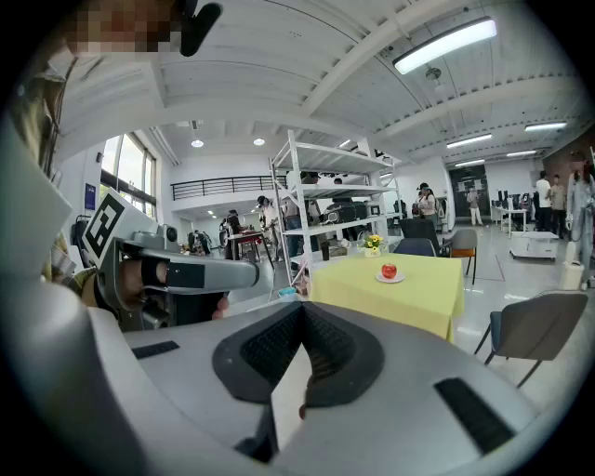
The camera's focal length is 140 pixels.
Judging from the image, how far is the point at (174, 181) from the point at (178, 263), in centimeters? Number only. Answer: 809.2
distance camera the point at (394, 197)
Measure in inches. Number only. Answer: 201.6
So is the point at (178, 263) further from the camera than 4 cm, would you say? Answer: yes
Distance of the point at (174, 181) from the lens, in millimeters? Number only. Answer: 5044
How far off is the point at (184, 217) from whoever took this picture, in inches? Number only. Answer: 236.3
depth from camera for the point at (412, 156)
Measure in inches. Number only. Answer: 146.0
